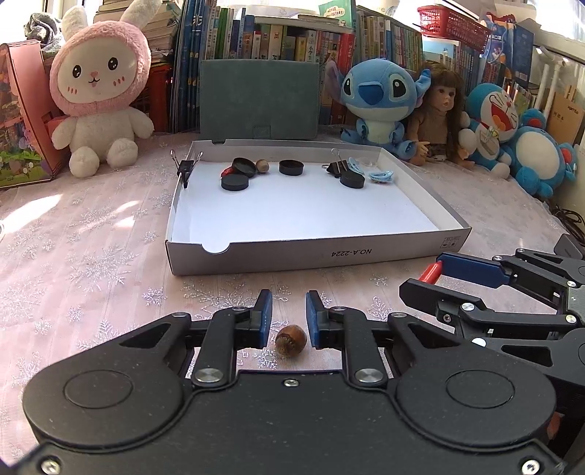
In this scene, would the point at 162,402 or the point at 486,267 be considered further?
the point at 486,267

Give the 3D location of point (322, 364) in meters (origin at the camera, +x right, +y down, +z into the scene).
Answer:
(0.021, 0.088, 0.163)

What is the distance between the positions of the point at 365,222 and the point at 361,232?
0.79 inches

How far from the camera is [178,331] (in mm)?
81

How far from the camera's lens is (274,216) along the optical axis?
0.286 meters

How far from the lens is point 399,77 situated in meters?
0.407

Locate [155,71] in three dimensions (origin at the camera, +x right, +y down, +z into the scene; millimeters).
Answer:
(-236, -280, 377)

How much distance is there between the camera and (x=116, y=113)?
0.327 meters

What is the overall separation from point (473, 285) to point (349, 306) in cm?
14.9

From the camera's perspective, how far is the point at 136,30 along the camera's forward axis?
0.275 meters

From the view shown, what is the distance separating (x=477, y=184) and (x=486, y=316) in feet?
1.608

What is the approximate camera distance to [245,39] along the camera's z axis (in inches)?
17.17

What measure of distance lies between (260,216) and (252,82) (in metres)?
0.283

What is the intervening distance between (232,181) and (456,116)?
0.524 meters

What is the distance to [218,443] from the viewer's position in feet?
0.126

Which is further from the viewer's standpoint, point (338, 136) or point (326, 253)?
point (338, 136)

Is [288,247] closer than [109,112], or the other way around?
[288,247]

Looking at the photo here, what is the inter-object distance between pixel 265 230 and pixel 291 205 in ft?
0.180

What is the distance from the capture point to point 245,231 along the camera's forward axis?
26.1 cm

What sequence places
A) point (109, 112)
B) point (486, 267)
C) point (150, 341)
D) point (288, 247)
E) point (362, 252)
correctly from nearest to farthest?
point (150, 341) → point (486, 267) → point (288, 247) → point (362, 252) → point (109, 112)

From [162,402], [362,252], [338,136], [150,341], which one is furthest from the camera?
[338,136]

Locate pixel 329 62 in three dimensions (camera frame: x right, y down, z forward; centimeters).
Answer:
(7.9, -33.9, 47.3)

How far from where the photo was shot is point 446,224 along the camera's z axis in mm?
294
